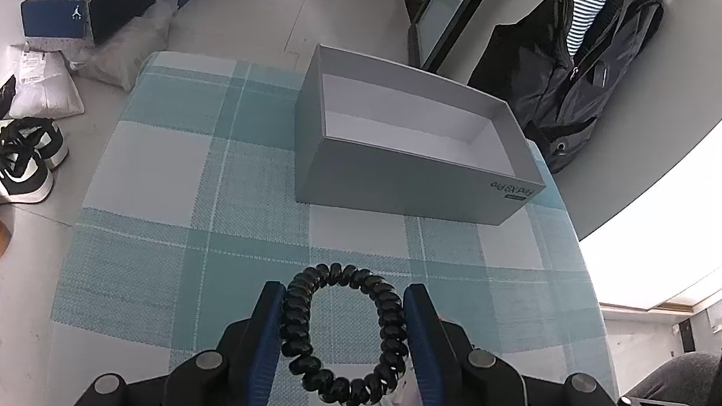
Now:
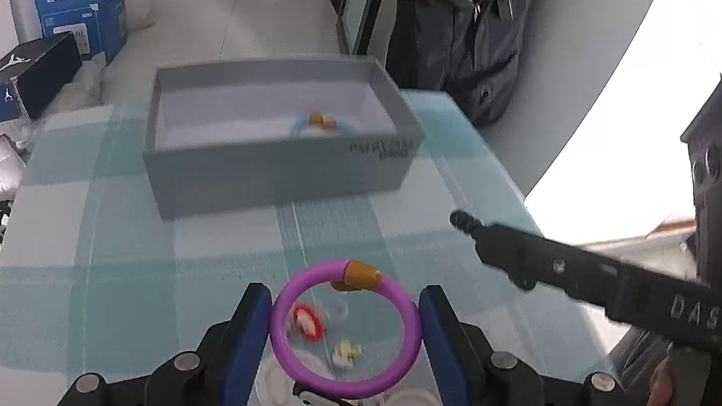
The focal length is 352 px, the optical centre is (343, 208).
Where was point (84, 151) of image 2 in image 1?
[202, 103]
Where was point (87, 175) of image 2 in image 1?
[208, 131]
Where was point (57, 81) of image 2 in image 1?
[128, 12]
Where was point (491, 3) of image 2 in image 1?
[589, 68]
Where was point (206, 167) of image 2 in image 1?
[373, 168]
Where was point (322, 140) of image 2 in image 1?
[472, 170]
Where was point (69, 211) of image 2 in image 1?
[185, 165]
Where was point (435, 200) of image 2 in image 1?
[524, 243]
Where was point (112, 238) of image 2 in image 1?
[238, 209]
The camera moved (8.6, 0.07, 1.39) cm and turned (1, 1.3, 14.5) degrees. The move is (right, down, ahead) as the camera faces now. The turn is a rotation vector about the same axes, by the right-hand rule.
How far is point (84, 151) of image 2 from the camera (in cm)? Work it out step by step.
Same point in image 1: (202, 103)
Lens distortion: too large to triangulate
Depth by eye: about 23.2 cm
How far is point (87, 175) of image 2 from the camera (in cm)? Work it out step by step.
Same point in image 1: (208, 131)
Lens distortion: too large to triangulate
Depth by eye: about 22.0 cm
